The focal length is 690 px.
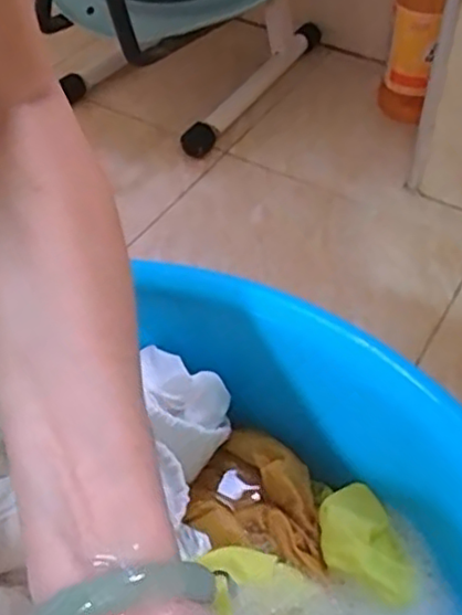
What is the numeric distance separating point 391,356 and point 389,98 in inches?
20.33

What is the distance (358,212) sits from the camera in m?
0.698

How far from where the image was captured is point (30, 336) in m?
0.276

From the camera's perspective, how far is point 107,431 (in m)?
0.269

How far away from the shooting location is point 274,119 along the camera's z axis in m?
0.801

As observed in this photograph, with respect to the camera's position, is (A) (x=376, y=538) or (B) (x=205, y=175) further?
(B) (x=205, y=175)

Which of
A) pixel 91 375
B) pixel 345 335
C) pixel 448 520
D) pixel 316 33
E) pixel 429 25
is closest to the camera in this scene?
pixel 91 375

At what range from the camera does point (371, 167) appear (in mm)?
746

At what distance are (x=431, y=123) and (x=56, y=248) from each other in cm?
48.8

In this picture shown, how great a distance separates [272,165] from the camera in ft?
2.476

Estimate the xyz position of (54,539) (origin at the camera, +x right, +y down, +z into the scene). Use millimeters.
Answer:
(-64, 84, 261)

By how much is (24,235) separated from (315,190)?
0.478m

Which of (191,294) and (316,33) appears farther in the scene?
(316,33)

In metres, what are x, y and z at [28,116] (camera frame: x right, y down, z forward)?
(-0.087, -0.082, 0.292)

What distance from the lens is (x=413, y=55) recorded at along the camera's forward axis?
0.721 metres

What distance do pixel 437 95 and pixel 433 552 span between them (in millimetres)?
437

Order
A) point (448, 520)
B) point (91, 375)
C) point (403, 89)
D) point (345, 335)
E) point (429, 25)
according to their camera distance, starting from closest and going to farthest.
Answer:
point (91, 375) → point (448, 520) → point (345, 335) → point (429, 25) → point (403, 89)

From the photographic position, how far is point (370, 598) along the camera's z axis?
361 mm

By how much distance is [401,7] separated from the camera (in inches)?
27.51

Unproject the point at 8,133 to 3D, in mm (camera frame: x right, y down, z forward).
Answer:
(-96, -75, 293)

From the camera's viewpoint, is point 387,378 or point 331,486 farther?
point 331,486

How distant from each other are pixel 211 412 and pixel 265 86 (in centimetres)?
55.5

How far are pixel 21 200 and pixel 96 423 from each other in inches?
3.88
